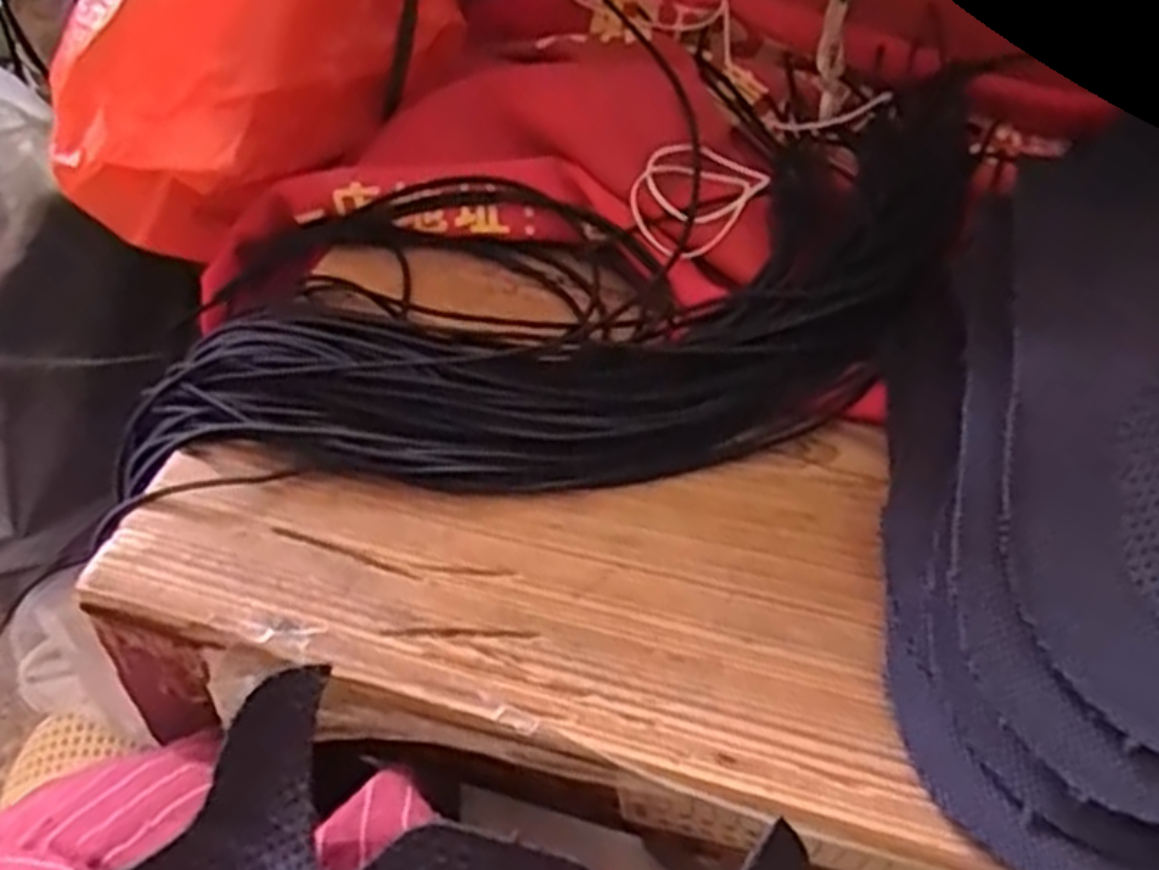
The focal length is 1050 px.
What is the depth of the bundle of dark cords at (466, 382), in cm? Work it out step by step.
Opposite edges: (122, 495), (966, 204)
Physical span ≈ 36.2 cm
Span in pixels = √((966 - 122)² + (495 - 204)²) = 893 px
Distance = focal length × physical span / span in pixels = 1050 × 36.2 / 893 = 42.6 cm
